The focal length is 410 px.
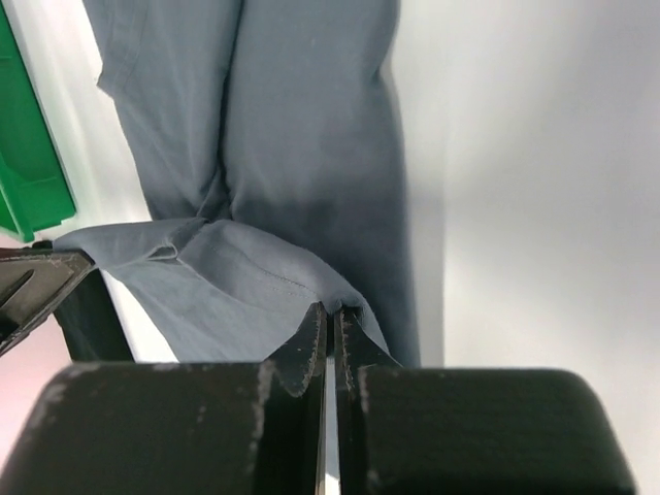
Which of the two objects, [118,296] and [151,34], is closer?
[151,34]

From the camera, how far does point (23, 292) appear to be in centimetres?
28.3

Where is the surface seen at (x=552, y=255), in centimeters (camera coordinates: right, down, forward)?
(7.8, 0.2, 14.3)

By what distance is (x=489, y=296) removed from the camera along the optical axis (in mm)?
166

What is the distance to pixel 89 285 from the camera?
513mm

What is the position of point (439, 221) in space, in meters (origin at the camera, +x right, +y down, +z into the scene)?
(0.043, -0.012, 0.166)

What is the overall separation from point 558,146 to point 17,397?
35.45 inches

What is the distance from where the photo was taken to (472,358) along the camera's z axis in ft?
0.601

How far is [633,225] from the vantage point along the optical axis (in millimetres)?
124

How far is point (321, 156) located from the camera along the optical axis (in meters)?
0.186

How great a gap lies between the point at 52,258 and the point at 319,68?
24.2cm

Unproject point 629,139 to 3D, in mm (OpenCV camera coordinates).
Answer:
(86, -32, 116)

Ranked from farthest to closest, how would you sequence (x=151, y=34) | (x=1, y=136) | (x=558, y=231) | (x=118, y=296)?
(x=118, y=296)
(x=1, y=136)
(x=151, y=34)
(x=558, y=231)

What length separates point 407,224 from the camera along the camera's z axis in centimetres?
17.6

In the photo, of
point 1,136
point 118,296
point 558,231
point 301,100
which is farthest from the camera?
point 118,296

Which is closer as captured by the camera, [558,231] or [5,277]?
[558,231]

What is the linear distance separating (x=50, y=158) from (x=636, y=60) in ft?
1.708

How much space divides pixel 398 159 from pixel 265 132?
76mm

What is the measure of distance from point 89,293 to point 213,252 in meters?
0.390

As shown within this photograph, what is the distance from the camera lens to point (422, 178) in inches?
6.46

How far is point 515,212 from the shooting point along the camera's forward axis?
0.146 m

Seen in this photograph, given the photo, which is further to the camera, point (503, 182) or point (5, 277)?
point (5, 277)

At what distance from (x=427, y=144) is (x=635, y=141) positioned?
0.067 meters
